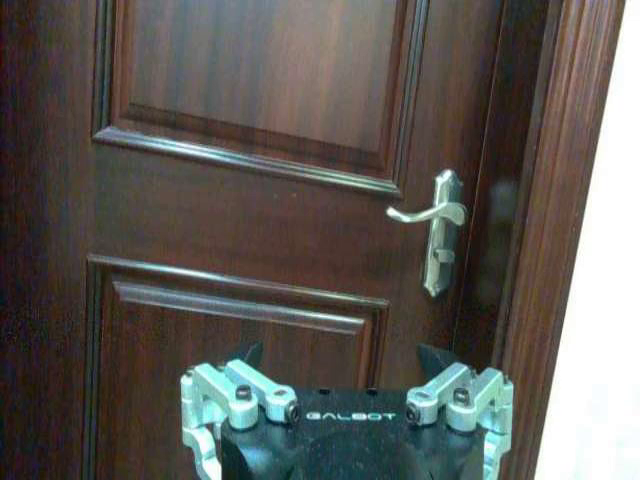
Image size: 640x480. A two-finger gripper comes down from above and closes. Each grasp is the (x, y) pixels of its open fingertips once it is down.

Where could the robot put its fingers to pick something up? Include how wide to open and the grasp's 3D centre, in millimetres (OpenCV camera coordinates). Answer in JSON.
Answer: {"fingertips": [[418, 228], [420, 196]], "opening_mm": 33, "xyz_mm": [136, -34, 465]}

